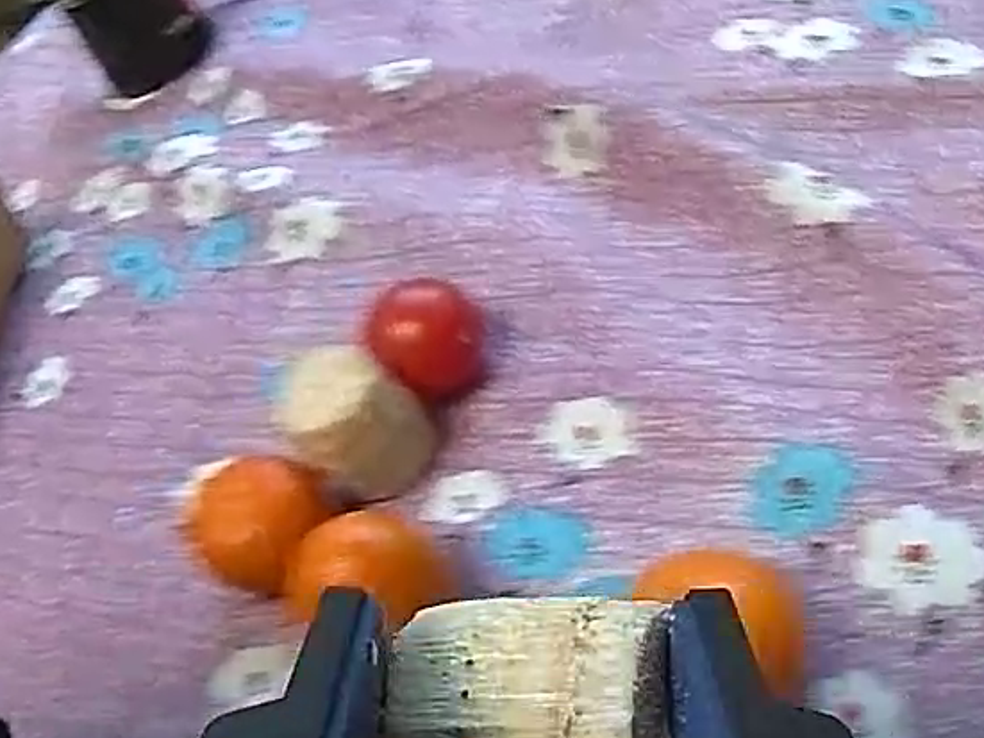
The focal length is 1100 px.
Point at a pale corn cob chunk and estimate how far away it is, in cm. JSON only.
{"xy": [524, 715], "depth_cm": 11.3}
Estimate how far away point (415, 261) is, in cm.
31.5
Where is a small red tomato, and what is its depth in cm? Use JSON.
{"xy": [424, 327], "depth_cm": 26.4}
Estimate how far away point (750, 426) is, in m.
0.239
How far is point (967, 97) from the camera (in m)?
0.279
